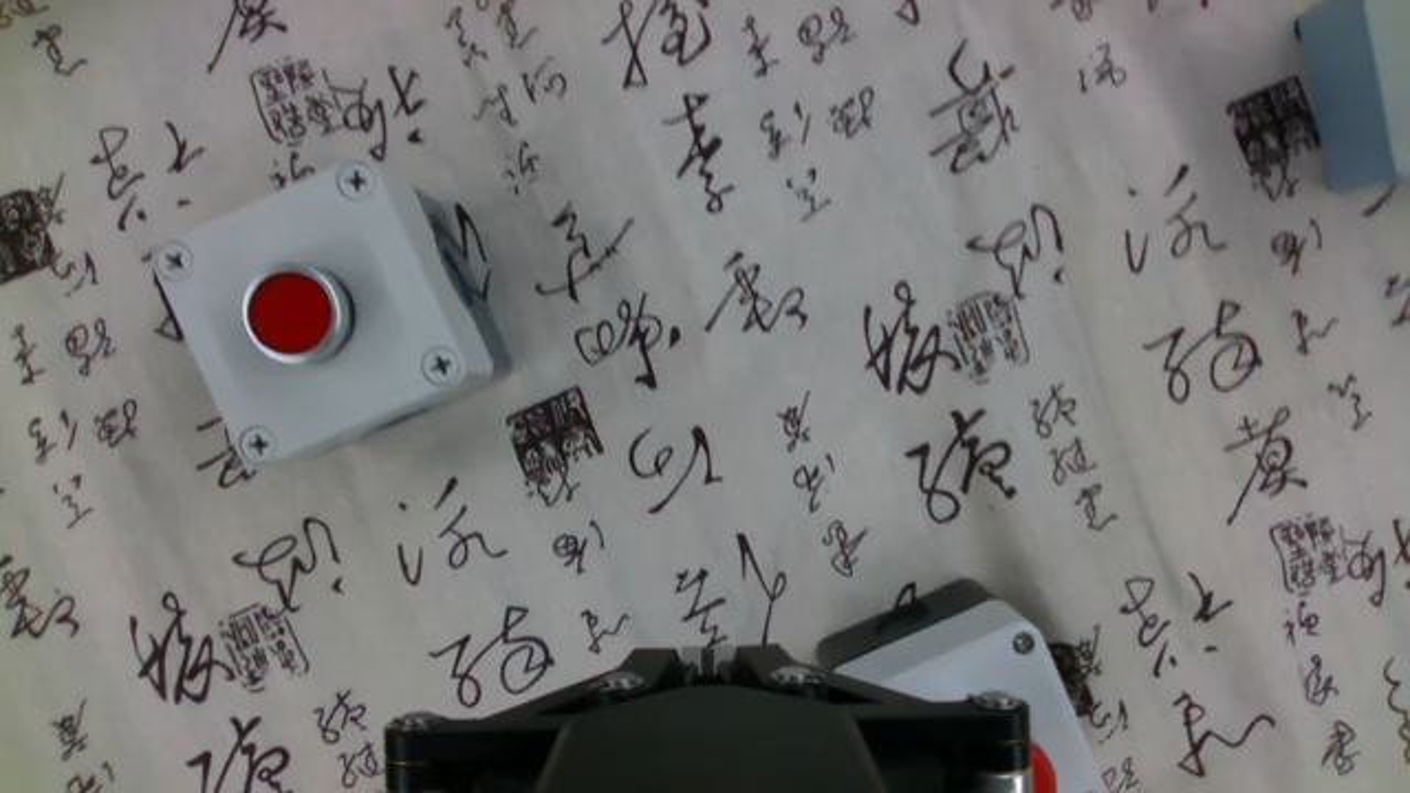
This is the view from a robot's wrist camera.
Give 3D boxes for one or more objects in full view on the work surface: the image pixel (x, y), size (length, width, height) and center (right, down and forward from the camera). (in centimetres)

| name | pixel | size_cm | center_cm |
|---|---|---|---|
| white box with red button | [333, 307] | [7.8, 7.5, 9.4] | [-11.7, -2.6, 33.6] |

